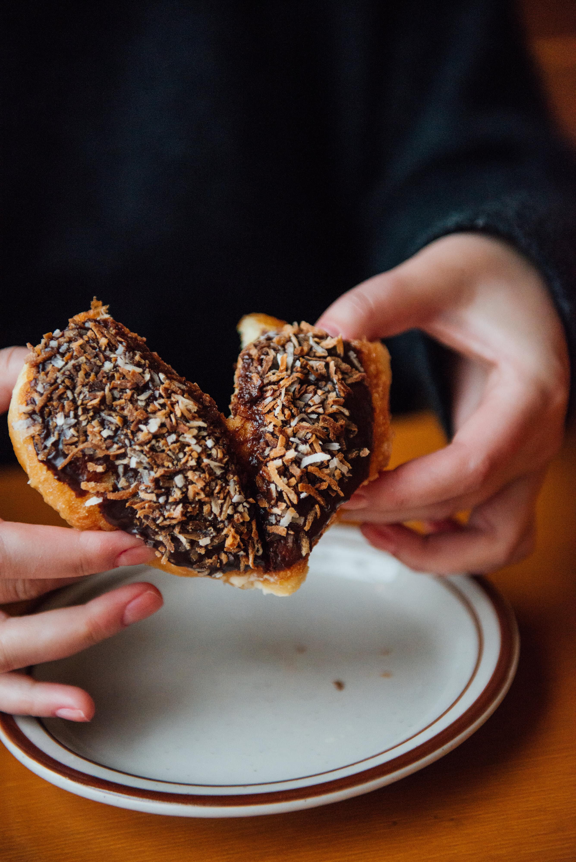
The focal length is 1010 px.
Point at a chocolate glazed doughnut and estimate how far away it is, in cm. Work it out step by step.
Location: (200, 455)
Edges: (11, 427), (386, 460)
Apparent size = sqrt((386 - 11)**2 + (460 - 427)**2) = 376 px
Physical size ~ 11.0 cm
Distance = focal length * physical size / apparent size = 1010 * 11.0 / 376 = 29.5 cm
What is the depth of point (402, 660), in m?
0.349
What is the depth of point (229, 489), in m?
0.293
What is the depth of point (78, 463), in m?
0.286
